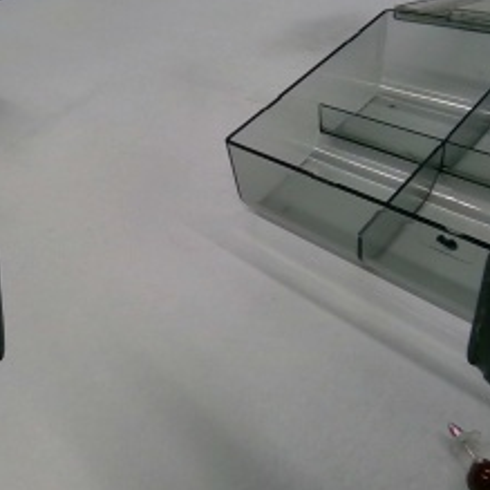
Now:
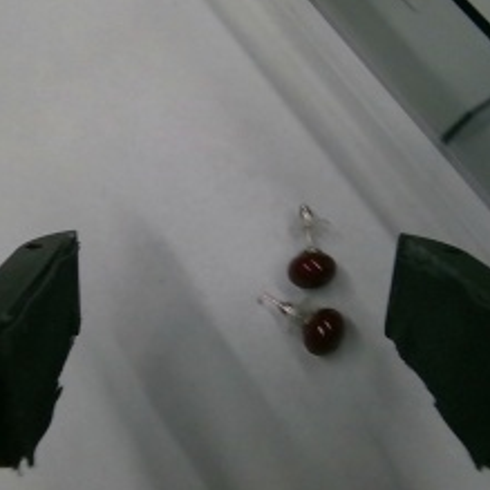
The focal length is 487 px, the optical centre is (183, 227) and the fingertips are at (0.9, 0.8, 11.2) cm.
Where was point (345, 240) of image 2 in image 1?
out of view
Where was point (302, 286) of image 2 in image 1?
out of view
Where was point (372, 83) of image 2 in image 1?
[450, 317]
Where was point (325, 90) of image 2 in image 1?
[416, 330]
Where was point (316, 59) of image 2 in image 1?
[398, 310]
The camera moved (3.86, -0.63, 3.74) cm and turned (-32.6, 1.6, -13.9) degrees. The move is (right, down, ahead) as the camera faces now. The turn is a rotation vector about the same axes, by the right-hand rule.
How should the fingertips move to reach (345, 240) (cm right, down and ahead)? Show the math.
Match in image 1: out of view, so can't triangulate
Depth ≈ 12.2 cm
Right of the camera = (x − centre x) × depth / focal length = (345 − 183) × 12.2 / 487 = 4.1 cm
Down from the camera = (y − centre y) × depth / focal length = (240 − 227) × 12.2 / 487 = 0.3 cm
From the fingertips = (right, down, depth) − fingertips = (4.1, 0.3, 12.2) − (0.9, 0.8, 11.2) = (3.2, -0.5, 1.0) cm
Is that point where the fingertips would close? maybe
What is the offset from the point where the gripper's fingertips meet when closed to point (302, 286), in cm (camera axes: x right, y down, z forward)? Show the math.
Match in image 1: out of view, so can't triangulate
Depth ≈ 11.8 cm
Right of the camera = (x − centre x) × depth / focal length = (302 − 183) × 11.8 / 487 = 2.9 cm
Down from the camera = (y − centre y) × depth / focal length = (286 − 227) × 11.8 / 487 = 1.4 cm
From the fingertips = (right, down, depth) − fingertips = (2.9, 1.4, 11.8) − (0.9, 0.8, 11.2) = (2.0, 0.6, 0.6) cm
Is that point where the fingertips would close? yes
